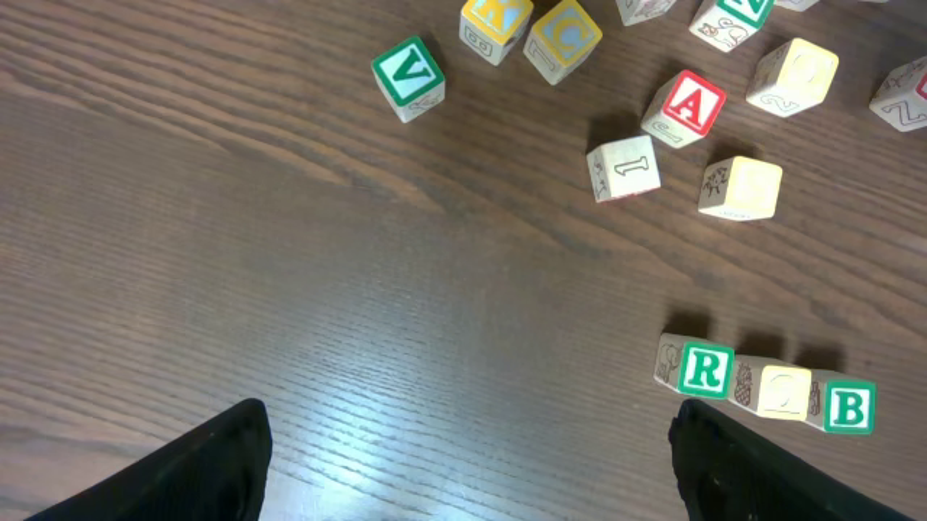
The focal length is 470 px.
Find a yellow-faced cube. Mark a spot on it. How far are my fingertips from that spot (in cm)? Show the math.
Where the fingertips would meet: at (462, 427), depth ≈ 9.5 cm
Yellow-faced cube: at (797, 70), depth ≈ 26.4 cm
Ahead = object depth - fingertip depth = 26.4 - 9.5 = 16.9 cm
Right of the fingertips ≈ 18.8 cm
Down from the fingertips ≈ -14.2 cm
Straight-line distance = √(ahead² + right² + down²) = √(16.9² + 18.8² + (-14.2)²) = 29.0 cm
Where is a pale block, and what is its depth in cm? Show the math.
Position in the image: (900, 102)
Opposite edges: (898, 68), (898, 129)
Span in the image = 129 - 68 = 61 px
Actual span ≈ 3.7 cm
Depth = focal length · actual span / span in the image = 470 · 3.7 / 61 = 28.5 cm
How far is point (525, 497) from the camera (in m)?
0.29
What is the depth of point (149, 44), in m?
0.28
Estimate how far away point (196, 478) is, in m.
0.07
